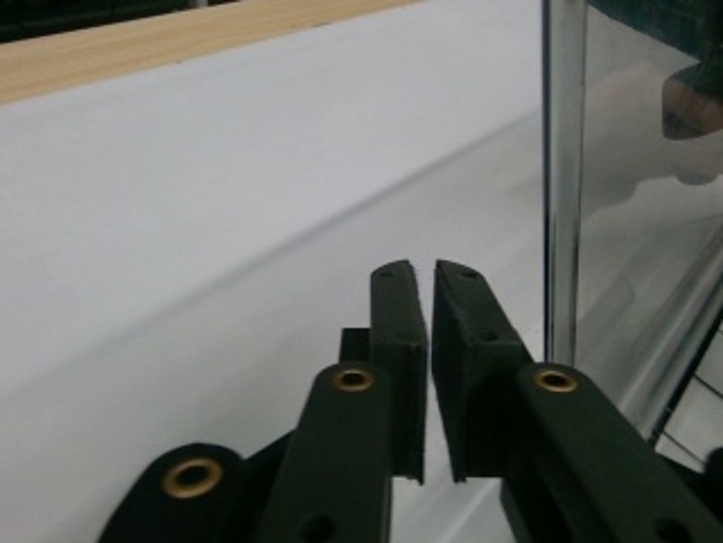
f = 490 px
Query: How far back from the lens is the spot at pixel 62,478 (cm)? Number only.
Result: 13.9
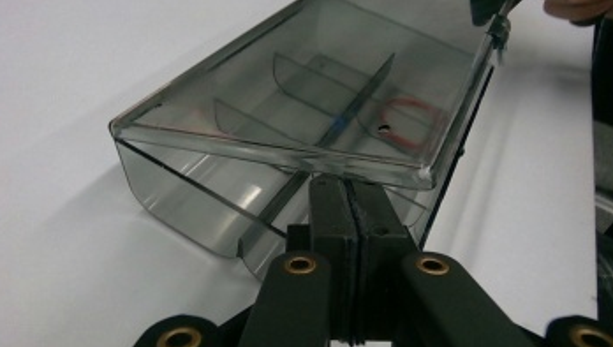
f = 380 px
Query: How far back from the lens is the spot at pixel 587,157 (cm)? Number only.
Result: 26.8
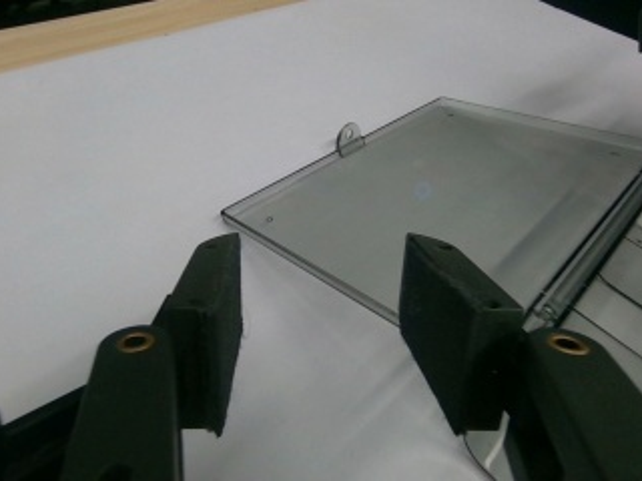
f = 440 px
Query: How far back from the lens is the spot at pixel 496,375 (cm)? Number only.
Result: 7.3
